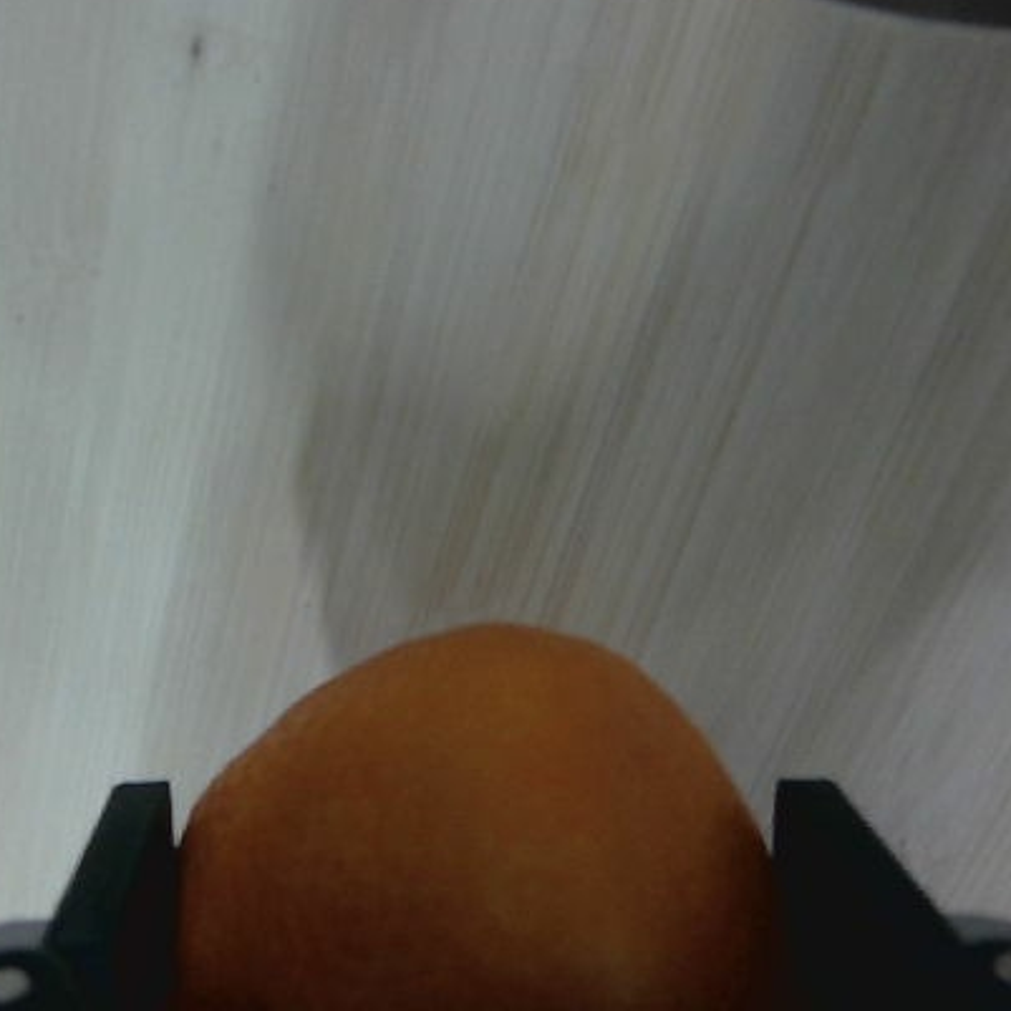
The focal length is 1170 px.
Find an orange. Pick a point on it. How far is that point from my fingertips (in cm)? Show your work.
Where the fingertips would meet: pixel (465, 830), depth ≈ 16.0 cm
Orange: pixel (487, 823), depth ≈ 14.0 cm
Ahead = object depth − fingertip depth = 14.0 − 16.0 = -2.0 cm
Right of the fingertips ≈ 0.1 cm
Down from the fingertips ≈ -0.8 cm
Total distance = √(ahead² + right² + down²) = √((-2.0)² + 0.1² + (-0.8)²) = 2.2 cm
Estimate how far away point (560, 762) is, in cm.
14.8
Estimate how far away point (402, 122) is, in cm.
15.7
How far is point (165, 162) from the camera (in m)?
0.163
